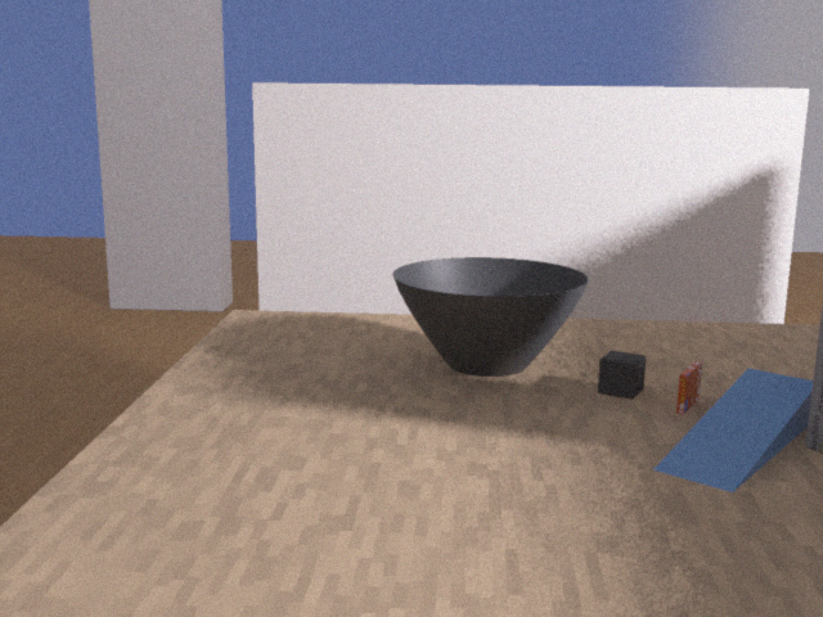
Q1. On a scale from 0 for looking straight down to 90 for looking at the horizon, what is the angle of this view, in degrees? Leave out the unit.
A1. 76

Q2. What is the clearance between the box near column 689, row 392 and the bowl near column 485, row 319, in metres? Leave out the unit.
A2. 0.13

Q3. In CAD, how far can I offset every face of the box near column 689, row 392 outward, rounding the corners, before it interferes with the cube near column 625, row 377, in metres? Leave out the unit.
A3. 0.05

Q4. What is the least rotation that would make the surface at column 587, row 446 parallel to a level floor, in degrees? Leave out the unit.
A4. 0

